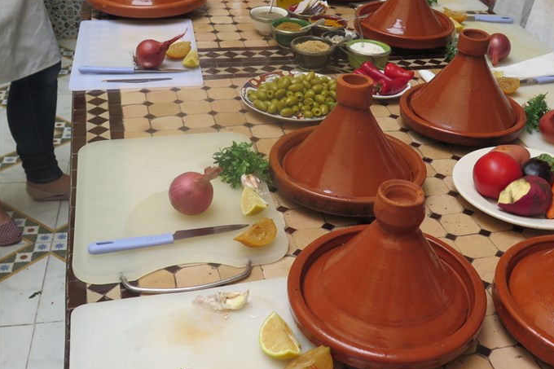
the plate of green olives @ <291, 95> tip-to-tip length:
0.18m.
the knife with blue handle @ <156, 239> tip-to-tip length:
0.23m.
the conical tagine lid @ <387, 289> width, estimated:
0.25m.
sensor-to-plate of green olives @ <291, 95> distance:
1.82m.
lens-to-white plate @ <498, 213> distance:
1.56m.
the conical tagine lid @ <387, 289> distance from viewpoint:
1.26m.
